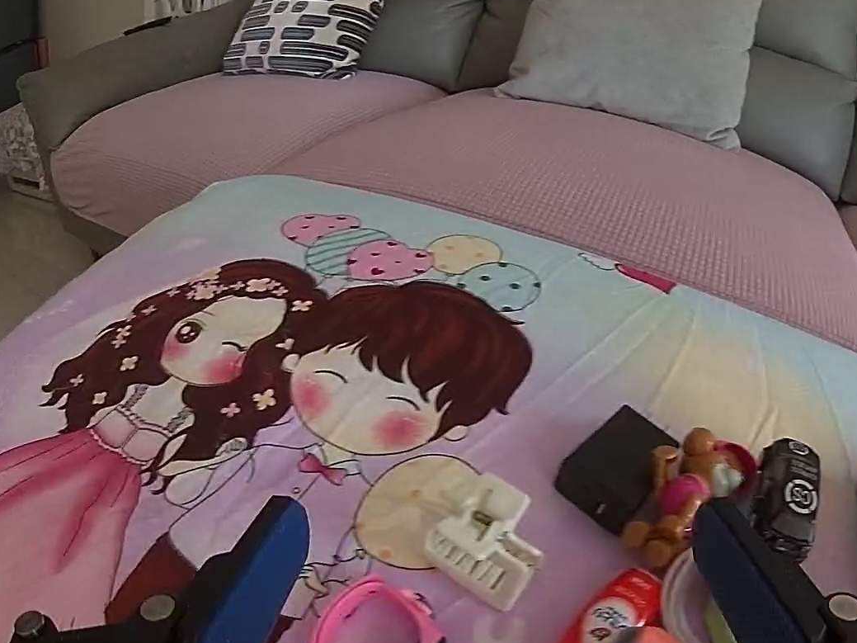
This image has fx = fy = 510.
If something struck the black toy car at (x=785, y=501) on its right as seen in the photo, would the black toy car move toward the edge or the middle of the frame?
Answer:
the middle
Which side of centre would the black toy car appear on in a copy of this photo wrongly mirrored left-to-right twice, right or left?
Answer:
right
